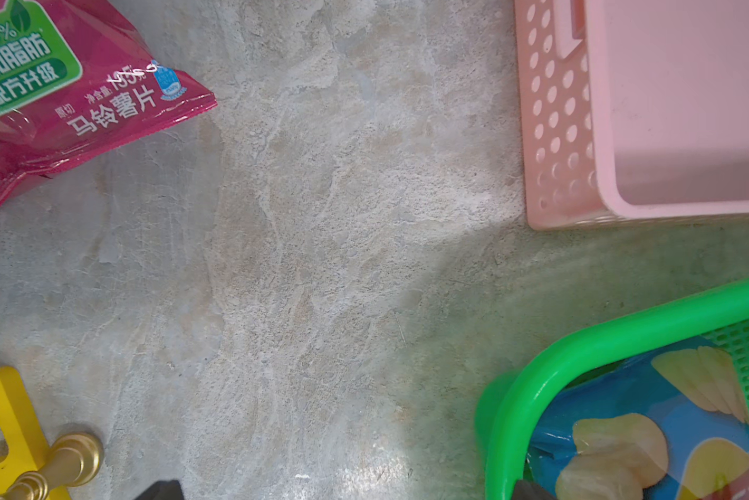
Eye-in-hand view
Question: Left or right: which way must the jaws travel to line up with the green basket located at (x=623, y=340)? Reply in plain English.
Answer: I'd say right.

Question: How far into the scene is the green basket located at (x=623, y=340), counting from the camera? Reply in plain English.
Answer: Maybe 158 mm.

